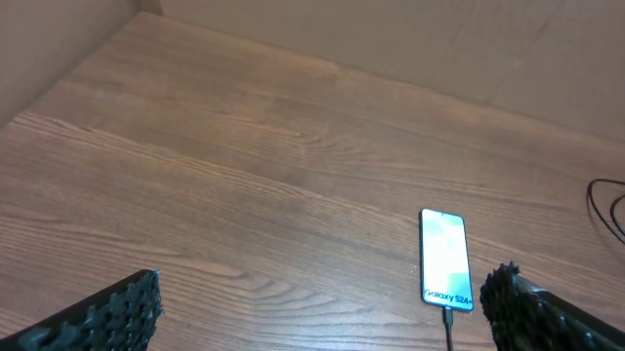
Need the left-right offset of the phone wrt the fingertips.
Should be 20.0cm right.
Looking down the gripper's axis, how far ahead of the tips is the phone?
Roughly 29.5cm.
